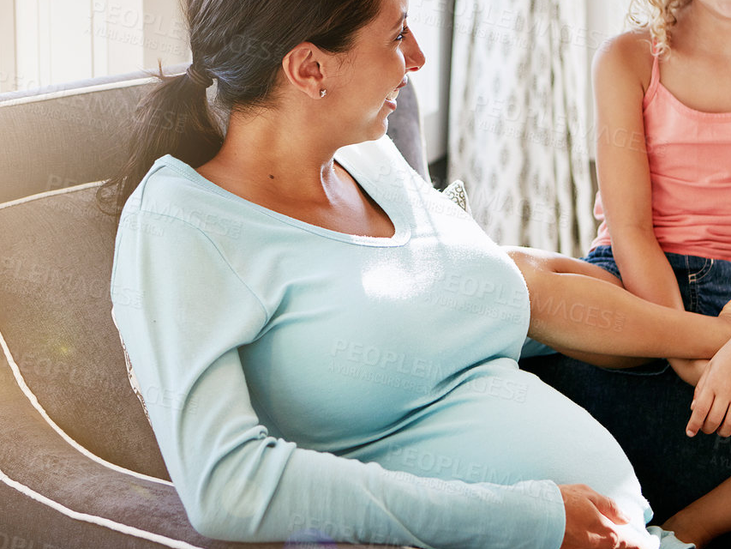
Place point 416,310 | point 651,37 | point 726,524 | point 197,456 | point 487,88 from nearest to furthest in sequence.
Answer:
point 197,456
point 416,310
point 726,524
point 651,37
point 487,88

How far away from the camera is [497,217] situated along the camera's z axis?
8.89 ft

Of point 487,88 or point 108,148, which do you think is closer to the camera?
point 108,148

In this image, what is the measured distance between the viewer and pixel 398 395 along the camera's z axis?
1.22 meters

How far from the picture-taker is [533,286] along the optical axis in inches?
60.9

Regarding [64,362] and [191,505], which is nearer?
[191,505]

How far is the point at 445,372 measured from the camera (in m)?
1.26

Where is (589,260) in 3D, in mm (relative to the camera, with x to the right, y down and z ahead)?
(370, -23, 1924)

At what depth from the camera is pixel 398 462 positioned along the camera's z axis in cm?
123

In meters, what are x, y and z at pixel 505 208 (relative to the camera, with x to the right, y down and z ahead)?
(0.32, -0.15, 2.71)

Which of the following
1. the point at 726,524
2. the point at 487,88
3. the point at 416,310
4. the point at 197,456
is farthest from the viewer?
the point at 487,88

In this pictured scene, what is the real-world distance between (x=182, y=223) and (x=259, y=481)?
0.89 feet

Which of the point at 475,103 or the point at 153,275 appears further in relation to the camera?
the point at 475,103

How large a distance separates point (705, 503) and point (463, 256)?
0.49 meters

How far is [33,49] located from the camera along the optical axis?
1.76 metres

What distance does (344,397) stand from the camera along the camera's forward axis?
1194mm

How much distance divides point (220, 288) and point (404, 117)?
726mm

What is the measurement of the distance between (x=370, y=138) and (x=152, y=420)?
16.0 inches

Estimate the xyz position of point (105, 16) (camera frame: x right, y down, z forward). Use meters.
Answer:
(-0.38, -0.38, 1.76)

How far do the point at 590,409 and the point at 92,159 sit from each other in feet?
2.49

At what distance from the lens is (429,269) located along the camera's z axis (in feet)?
4.27

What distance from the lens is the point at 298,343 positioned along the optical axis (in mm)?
1177

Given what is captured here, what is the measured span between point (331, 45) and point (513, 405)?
0.43 meters
